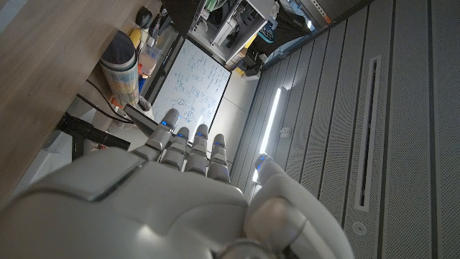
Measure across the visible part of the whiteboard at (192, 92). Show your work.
Real size ≈ 71.7 cm
Edges: (166, 79), (218, 105)
Apparent size = sqrt((218 - 166)^2 + (105 - 79)^2) = 58 px
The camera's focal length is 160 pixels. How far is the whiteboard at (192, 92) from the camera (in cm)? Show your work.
Depth = focal length * real size / apparent size = 160 * 71.7 / 58 = 197.8 cm
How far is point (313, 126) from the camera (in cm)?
162.2
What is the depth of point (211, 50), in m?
2.269
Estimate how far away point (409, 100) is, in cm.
109.4
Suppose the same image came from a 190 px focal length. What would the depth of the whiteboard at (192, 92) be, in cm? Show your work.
Depth = focal length * real size / apparent size = 190 * 71.7 / 58 = 234.9 cm
